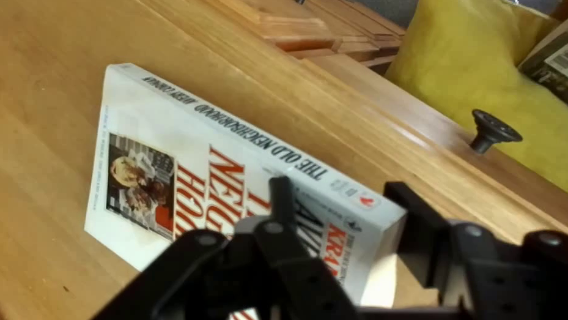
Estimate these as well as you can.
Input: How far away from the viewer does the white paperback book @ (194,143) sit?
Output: Roughly 191 millimeters from the viewpoint.
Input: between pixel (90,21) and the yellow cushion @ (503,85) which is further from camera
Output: It would be the yellow cushion @ (503,85).
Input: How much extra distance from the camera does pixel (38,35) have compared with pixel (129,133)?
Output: by 68 millimeters
